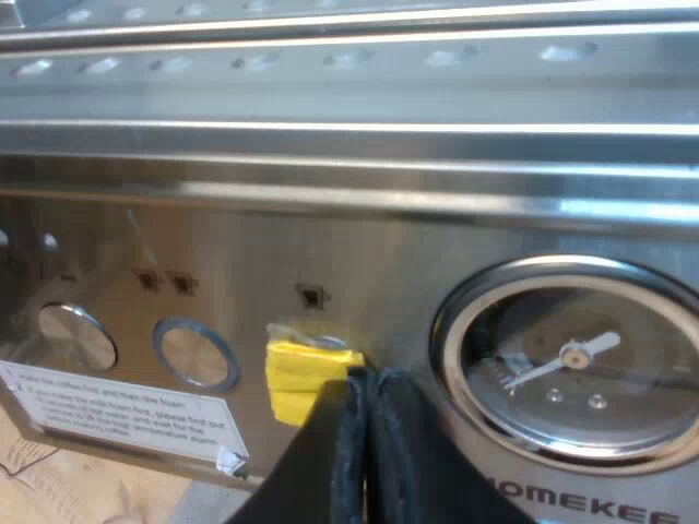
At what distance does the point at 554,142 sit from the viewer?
10.5 centimetres

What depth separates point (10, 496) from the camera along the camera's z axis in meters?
0.47
